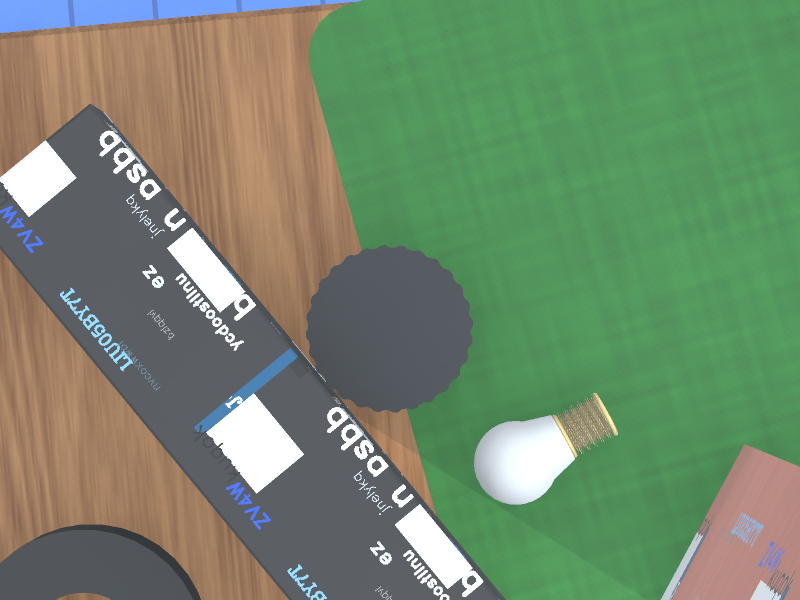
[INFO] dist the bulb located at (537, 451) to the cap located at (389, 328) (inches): 2.1
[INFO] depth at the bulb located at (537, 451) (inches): 29.6
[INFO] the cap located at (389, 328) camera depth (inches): 29.7
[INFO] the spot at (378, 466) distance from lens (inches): 28.9
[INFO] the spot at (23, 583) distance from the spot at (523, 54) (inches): 8.0
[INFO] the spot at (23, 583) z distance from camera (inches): 29.7
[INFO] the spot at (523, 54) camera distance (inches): 30.5
